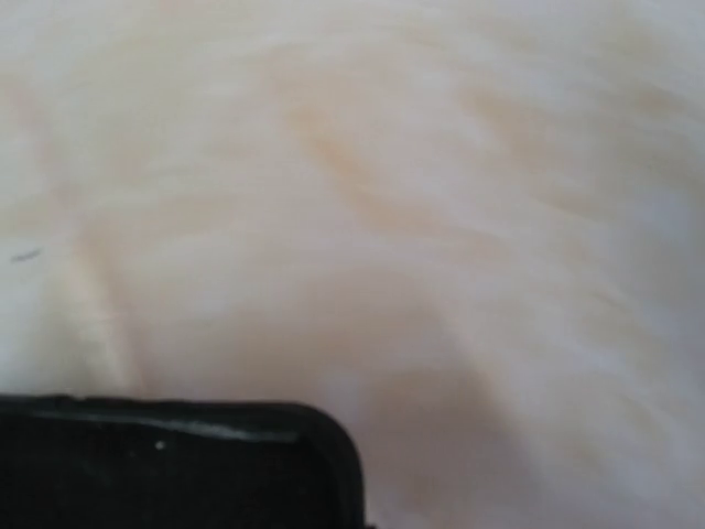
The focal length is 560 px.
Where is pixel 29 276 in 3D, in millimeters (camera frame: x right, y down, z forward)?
(-97, 3, 157)

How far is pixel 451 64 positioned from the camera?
0.181 metres

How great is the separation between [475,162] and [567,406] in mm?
79

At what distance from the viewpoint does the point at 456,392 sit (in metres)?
0.155

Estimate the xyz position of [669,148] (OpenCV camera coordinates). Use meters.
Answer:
(0.112, -0.041, 0.177)

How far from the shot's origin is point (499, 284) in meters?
0.163

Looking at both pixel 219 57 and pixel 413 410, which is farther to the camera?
pixel 219 57

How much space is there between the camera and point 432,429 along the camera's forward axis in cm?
15.2

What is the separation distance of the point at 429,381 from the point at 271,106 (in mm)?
97

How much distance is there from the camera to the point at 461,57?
181mm

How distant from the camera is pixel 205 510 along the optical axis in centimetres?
13.8

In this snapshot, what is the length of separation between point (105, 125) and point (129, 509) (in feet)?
0.383

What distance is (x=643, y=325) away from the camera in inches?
6.37

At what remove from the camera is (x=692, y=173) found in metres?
0.176

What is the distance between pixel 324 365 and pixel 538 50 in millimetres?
130

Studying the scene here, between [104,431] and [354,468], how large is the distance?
2.76 inches

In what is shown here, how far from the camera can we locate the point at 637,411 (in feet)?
0.510

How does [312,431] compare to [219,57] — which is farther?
[219,57]

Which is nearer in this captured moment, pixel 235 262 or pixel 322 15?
pixel 235 262

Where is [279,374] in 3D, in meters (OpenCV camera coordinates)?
(-0.019, 0.030, 0.154)

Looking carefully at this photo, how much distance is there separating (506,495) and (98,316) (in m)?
0.127
